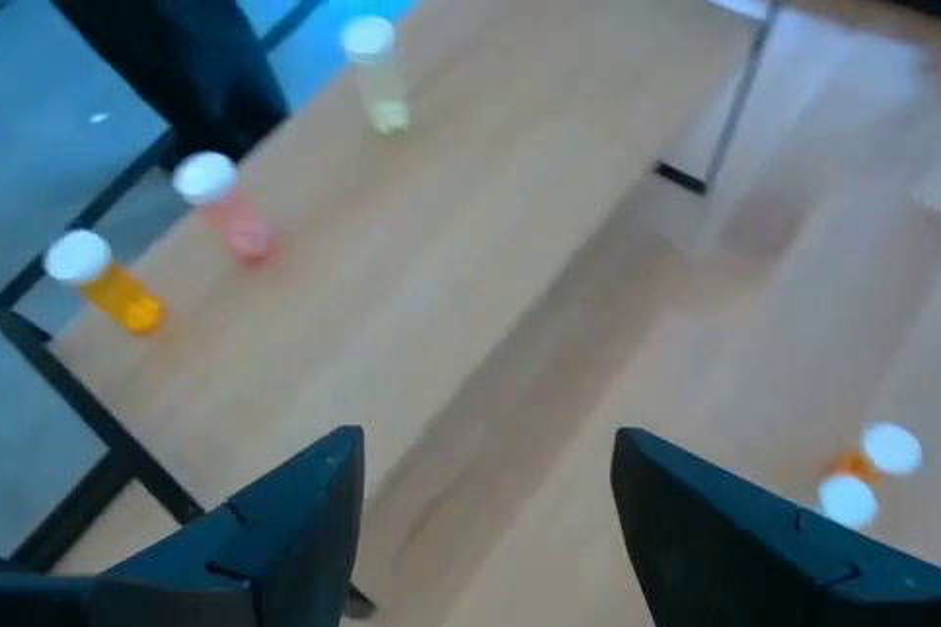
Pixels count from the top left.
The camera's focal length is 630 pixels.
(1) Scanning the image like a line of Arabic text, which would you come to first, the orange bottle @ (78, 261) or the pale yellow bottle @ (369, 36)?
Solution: The pale yellow bottle
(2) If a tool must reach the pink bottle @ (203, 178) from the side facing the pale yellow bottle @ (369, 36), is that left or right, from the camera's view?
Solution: Right
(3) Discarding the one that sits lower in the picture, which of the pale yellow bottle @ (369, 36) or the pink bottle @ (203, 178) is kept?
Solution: The pale yellow bottle
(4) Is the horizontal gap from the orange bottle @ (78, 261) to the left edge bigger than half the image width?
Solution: No
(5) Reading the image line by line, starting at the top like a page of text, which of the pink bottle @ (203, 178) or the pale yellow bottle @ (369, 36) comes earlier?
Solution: The pale yellow bottle
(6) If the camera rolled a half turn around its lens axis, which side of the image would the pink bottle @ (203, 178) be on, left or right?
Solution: Right
